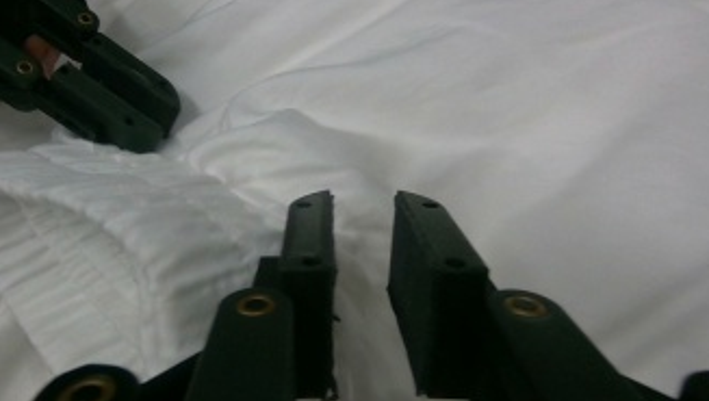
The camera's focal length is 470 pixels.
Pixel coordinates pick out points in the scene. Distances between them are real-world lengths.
Q: how far between the point at (74, 18) and the point at (50, 241)
A: A straight line from the point at (74, 18) to the point at (50, 241) would be 11.5 cm long.
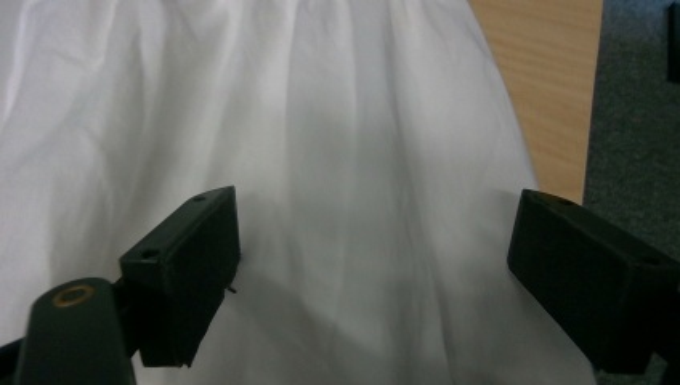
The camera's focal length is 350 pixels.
Q: how far between the point at (562, 23) and the cloth at (337, 175)
A: A straight line from the point at (562, 23) to the cloth at (337, 175) would be 11.8 cm long.
